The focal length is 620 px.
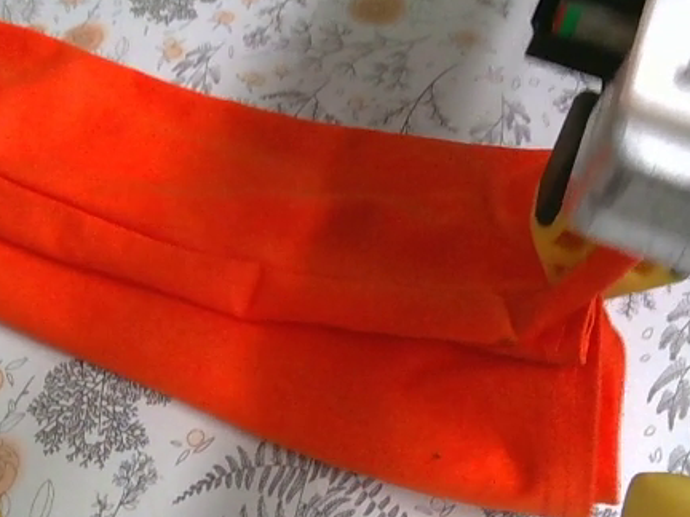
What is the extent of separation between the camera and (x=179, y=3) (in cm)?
43.9

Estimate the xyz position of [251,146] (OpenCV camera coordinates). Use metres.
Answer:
(-0.052, -0.062, 0.342)

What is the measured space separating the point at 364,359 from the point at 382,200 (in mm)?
85

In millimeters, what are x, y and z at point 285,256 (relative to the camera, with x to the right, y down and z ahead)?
(-29, -1, 294)

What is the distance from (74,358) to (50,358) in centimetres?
1.2

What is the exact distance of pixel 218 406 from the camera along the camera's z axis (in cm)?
26.4

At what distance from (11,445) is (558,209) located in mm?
239

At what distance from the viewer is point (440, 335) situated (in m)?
0.252

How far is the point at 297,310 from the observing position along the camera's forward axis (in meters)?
0.274

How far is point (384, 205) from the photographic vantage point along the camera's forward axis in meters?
0.307

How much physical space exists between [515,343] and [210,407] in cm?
12.9

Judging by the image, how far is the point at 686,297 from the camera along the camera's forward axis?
306 millimetres

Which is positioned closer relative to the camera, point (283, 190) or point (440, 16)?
point (283, 190)

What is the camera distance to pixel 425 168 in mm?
323

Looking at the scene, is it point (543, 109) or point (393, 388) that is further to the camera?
point (543, 109)

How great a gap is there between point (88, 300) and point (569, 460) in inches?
8.57

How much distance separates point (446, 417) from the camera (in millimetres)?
241

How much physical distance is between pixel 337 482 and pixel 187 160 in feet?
0.609

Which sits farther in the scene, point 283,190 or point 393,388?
point 283,190

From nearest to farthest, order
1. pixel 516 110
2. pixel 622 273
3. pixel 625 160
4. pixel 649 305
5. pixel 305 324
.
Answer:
pixel 625 160 < pixel 622 273 < pixel 305 324 < pixel 649 305 < pixel 516 110

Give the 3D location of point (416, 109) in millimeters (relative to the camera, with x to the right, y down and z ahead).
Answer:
(42, -89, 377)

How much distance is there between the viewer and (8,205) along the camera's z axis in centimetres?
30.6

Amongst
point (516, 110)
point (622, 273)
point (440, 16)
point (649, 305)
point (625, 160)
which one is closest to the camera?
point (625, 160)
